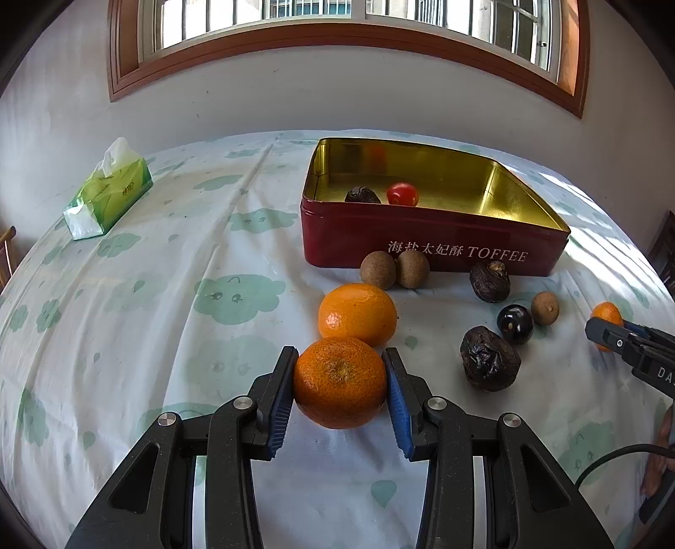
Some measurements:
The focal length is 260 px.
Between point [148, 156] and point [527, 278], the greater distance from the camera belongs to point [148, 156].
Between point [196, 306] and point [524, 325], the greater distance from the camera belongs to point [196, 306].
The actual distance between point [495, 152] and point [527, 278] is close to 48 cm.
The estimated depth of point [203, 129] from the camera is 56 cm.
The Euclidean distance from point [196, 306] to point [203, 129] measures 66 cm.
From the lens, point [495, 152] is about 48 cm away.
